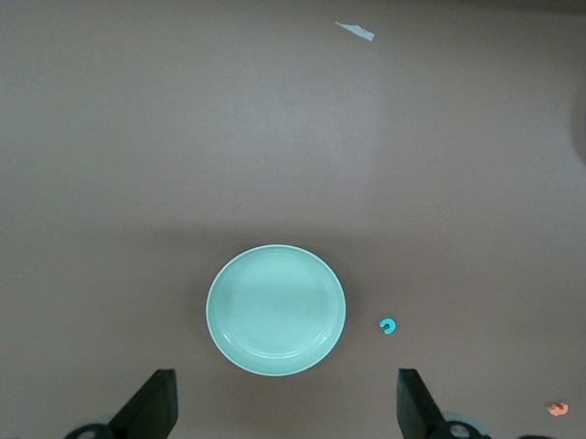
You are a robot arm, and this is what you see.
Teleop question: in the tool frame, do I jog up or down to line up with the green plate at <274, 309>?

down

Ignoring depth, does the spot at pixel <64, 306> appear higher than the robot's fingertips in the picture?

yes

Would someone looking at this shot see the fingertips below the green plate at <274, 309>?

yes

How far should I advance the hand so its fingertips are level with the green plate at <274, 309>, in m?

approx. 0.383 meters

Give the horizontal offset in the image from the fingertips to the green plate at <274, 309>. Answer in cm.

left by 4.5 centimeters

